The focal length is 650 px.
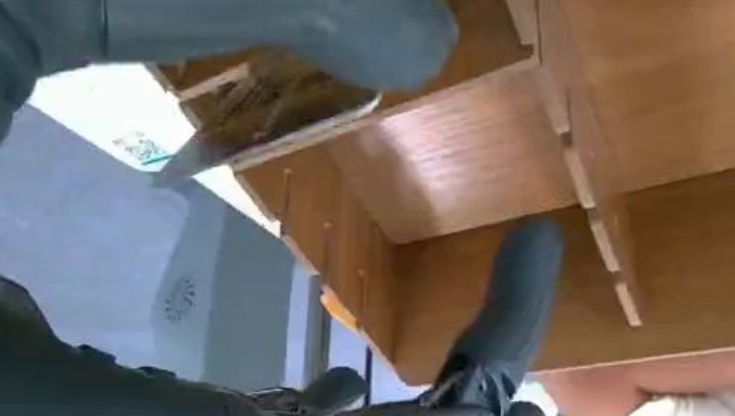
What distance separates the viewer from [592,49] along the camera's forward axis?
200 mm

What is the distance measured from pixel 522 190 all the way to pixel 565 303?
4.6cm

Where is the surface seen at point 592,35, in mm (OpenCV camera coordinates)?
(69, -52, 197)

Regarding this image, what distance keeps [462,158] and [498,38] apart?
3.08 inches

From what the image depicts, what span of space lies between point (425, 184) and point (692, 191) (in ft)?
0.321

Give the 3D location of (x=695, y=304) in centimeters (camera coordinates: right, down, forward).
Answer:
(11.0, 3.2, 20.6)

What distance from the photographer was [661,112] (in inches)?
8.32

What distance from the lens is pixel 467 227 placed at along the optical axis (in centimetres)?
26.4

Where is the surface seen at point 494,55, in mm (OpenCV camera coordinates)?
(32, -38, 163)

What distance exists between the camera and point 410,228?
27.0 cm

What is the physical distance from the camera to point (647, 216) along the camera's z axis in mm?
229

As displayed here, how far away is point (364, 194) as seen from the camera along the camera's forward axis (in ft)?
0.854

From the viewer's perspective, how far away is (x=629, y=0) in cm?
18.7

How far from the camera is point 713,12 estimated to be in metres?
0.184

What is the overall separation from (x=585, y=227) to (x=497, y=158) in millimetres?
44

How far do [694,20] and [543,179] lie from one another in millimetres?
75

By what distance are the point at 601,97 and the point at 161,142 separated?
0.198 meters

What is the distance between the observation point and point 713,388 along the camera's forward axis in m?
0.533
